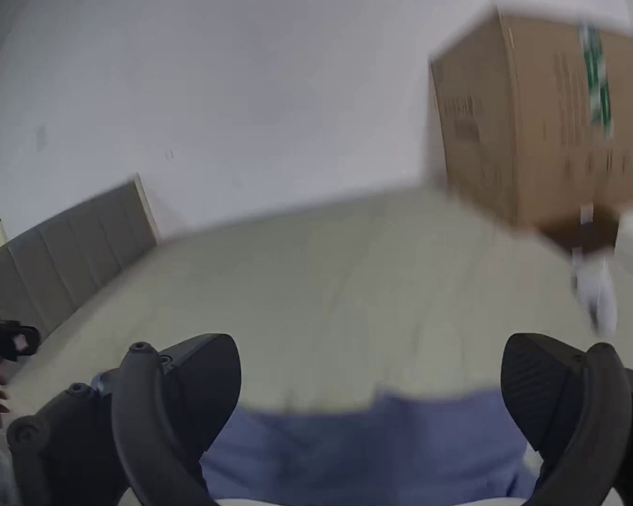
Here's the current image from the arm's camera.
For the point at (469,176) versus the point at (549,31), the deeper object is the point at (469,176).
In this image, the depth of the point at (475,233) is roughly 22.6 in.
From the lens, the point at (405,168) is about 41.1 in away.
